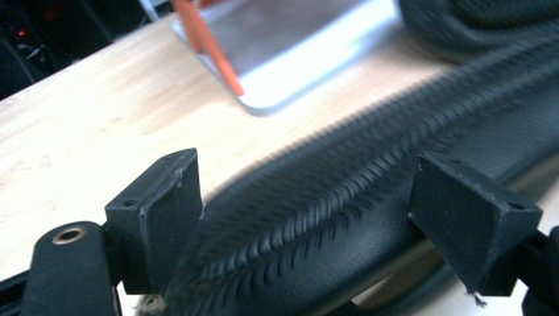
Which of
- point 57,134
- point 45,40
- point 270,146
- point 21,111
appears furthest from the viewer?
point 45,40

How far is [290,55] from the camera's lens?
0.961 ft

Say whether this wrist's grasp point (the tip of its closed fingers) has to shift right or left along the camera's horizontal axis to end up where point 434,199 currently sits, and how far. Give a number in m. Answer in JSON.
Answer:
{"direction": "right", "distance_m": 0.037}

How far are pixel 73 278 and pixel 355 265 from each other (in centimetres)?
7.7

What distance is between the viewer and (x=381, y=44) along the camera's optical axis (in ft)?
0.911

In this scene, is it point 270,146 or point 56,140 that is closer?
point 270,146

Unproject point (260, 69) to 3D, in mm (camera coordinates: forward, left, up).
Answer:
(291, 20, 91)

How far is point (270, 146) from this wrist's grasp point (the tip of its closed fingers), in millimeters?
122

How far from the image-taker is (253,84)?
0.911 ft

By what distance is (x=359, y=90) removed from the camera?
0.818 feet

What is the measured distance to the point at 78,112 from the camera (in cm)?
34.1

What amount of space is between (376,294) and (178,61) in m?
0.338

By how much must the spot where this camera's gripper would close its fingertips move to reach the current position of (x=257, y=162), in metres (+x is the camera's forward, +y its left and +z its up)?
(0.113, 0.027, 0.004)

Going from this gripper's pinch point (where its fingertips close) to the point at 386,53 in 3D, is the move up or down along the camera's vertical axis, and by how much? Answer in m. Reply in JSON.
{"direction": "up", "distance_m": 0.107}

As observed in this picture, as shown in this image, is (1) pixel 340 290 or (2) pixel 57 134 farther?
(2) pixel 57 134

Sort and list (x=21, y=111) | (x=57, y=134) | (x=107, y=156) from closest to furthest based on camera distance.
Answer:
(x=107, y=156) < (x=57, y=134) < (x=21, y=111)

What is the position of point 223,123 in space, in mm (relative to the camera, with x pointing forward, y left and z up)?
(266, 52, 33)

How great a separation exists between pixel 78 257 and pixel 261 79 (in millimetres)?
243

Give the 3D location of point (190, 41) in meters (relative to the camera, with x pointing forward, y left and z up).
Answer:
(0.327, 0.102, 0.134)

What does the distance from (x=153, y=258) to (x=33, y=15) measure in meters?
2.030

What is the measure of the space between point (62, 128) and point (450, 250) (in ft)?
1.289

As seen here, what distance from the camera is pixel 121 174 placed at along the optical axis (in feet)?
0.841

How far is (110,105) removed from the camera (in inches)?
13.06

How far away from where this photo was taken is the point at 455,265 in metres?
0.076

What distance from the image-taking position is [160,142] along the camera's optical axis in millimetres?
270

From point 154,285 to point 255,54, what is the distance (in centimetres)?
27.7

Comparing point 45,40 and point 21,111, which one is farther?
point 45,40
